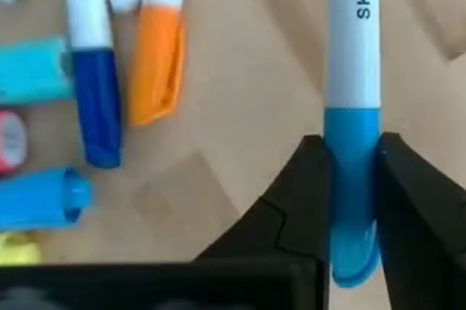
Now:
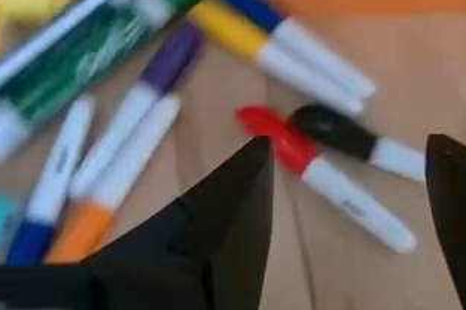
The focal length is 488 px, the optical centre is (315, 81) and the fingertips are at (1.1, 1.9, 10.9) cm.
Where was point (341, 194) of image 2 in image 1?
out of view
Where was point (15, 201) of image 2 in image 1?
[58, 36]
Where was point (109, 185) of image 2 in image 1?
out of view
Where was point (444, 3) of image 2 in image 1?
out of view
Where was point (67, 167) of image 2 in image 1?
out of view
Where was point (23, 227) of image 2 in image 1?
[76, 62]
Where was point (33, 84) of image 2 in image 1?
out of view
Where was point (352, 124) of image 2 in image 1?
out of view
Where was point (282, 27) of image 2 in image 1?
out of view
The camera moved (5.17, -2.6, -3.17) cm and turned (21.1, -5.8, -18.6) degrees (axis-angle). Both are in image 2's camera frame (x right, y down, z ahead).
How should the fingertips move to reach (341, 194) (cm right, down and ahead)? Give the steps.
In image 1: out of view, so can't triangulate
Estimated depth ≈ 19.5 cm
Right of the camera = (x - centre x) · depth / focal length = (341 - 315) · 19.5 / 488 = 1.0 cm
Down from the camera = (y - centre y) · depth / focal length = (194 - 81) · 19.5 / 488 = 4.5 cm
Offset = (right, down, depth) - fingertips = (1.0, 4.5, 19.5) - (1.1, 1.9, 10.9) = (-0.1, 2.6, 8.6) cm
Is that point where the fingertips would close? no
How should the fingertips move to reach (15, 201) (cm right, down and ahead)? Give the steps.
In image 1: (58, 36)
Lens distortion: small
Without the rotation = (58, 36) rotated by (-21.1, 5.8, 18.6) degrees = (115, 144)
Disparity in x = 115 - 15 = 100 px
Pixels from centre = 115 - 315 = -200 px
Depth = (focal length · move right - pixels from centre · move ahead) / disparity = (488 · 5.17 - (-200) · (-3.17)) / 100 = (2522.96 - 634) / 100 = 1888.96 / 100 = 18.9 cm
Right of the camera = (x - centre x) · depth / focal length = (15 - 315) · 18.9 / 488 = -11.6 cm
Down from the camera = (y - centre y) · depth / focal length = (201 - 81) · 18.9 / 488 = 4.6 cm
Offset = (right, down, depth) - fingertips = (-11.6, 4.6, 18.9) - (1.1, 1.9, 10.9) = (-12.7, 2.7, 8.0) cm
Is that point where the fingertips would close? no
